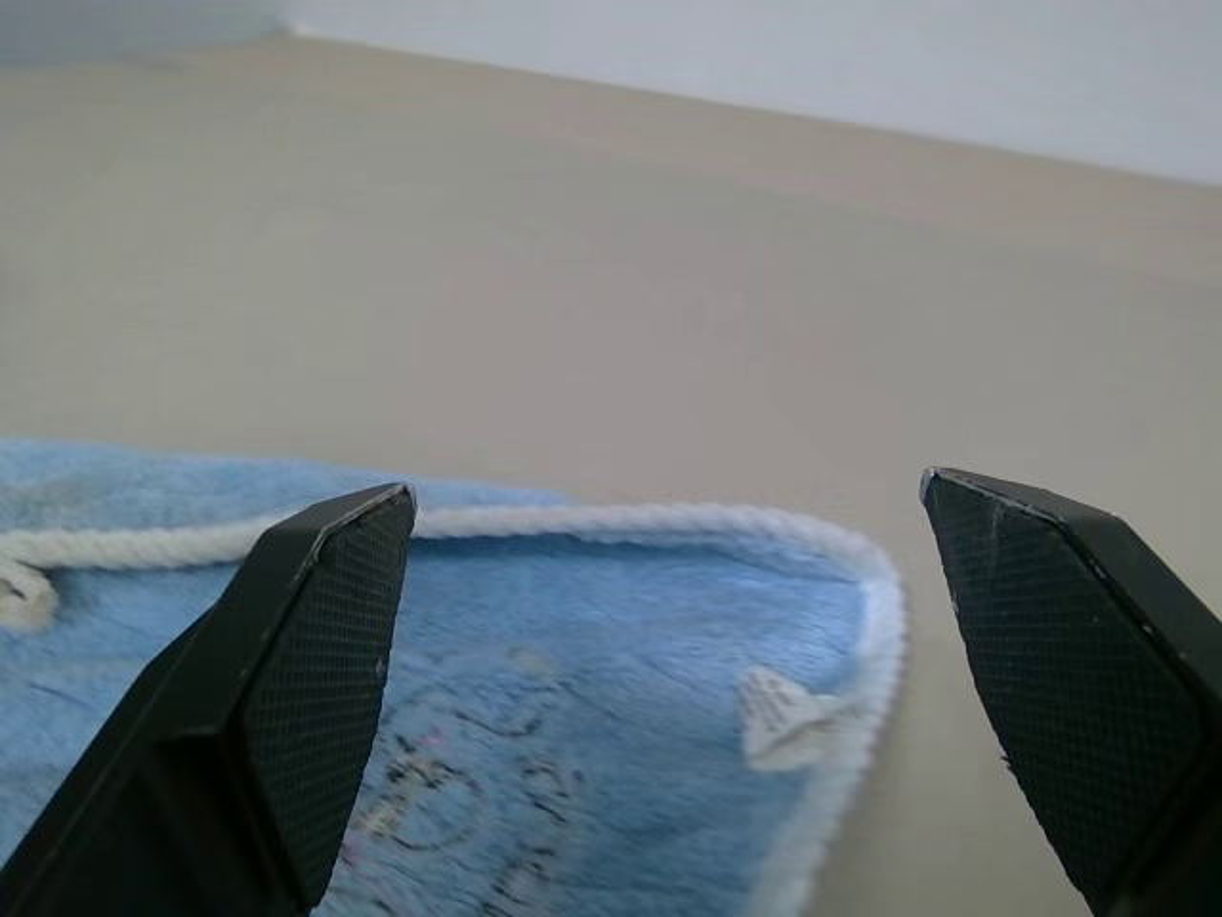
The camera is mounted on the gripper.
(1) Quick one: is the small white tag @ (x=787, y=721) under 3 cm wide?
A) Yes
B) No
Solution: A
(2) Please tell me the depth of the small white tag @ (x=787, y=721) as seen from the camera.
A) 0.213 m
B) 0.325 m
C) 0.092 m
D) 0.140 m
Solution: D
